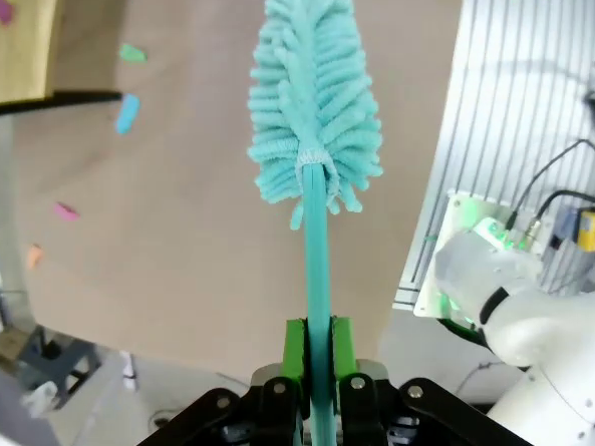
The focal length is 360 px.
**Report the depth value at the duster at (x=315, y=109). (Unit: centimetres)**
16.1 cm

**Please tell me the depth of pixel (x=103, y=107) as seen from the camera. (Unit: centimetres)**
40.7 cm

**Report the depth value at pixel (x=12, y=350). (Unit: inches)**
60.2 in

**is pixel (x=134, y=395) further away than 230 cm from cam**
No

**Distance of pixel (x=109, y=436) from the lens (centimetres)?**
188.9 cm

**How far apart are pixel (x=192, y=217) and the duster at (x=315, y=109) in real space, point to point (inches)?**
13.0 in

